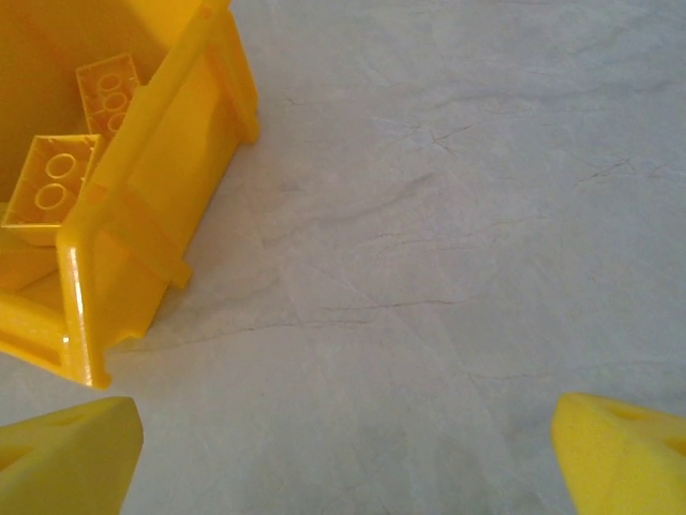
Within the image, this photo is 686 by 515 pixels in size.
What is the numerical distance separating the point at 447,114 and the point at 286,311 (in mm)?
142

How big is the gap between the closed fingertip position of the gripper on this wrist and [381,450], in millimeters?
87

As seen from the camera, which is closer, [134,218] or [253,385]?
[134,218]

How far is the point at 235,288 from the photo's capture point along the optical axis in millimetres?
201

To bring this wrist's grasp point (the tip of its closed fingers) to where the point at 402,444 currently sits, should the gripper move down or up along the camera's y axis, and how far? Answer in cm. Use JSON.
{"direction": "down", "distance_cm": 3.9}

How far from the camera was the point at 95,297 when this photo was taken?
0.14 m

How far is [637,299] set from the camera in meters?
0.19

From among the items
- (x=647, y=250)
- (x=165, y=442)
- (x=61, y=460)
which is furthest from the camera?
(x=647, y=250)

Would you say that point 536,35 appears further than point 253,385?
Yes

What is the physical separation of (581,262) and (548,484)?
9.8 cm

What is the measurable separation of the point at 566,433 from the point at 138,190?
0.497 ft

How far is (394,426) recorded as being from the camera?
17.1 centimetres

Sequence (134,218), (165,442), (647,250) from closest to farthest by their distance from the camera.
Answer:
(134,218), (165,442), (647,250)

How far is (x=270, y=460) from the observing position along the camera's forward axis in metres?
0.17

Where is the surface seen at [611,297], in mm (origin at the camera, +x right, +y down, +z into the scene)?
(123, 17, 187)

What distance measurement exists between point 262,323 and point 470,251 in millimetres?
104

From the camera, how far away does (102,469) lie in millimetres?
81

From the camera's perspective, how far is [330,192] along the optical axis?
0.722 feet

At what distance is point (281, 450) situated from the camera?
0.17 m

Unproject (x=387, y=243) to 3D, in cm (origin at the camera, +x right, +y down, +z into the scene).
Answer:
(2.4, -0.8, 20.6)

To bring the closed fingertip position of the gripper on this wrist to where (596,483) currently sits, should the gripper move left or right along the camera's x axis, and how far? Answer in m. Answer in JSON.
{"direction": "right", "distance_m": 0.047}

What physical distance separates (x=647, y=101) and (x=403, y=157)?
0.14 m

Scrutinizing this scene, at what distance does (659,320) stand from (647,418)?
13.5cm

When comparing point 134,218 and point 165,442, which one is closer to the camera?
point 134,218

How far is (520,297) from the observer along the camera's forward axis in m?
0.19

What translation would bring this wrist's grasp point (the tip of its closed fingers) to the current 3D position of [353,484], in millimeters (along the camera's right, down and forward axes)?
(4, 53, 71)

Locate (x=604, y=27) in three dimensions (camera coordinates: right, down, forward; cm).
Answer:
(16.5, -14.3, 25.8)
